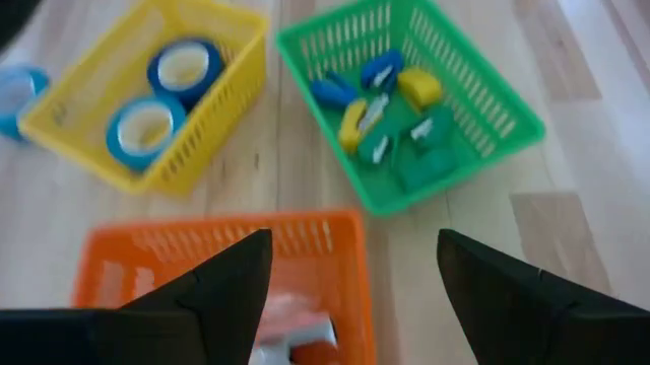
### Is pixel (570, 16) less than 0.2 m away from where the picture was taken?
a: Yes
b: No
b

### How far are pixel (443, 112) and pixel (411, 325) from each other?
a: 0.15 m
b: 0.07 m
a

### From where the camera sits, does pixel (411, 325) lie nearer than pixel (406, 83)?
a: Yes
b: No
a

